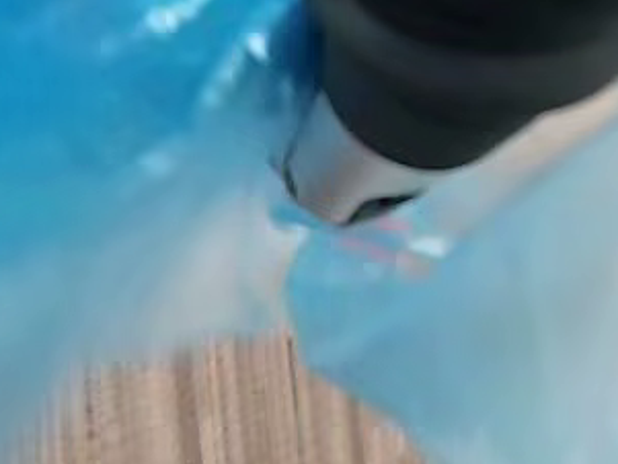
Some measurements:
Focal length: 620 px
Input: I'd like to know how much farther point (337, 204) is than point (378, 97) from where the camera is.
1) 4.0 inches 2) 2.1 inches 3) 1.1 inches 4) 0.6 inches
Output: 2
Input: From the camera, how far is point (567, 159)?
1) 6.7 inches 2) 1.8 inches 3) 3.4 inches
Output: 1
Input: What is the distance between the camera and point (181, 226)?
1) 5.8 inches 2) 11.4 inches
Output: 1
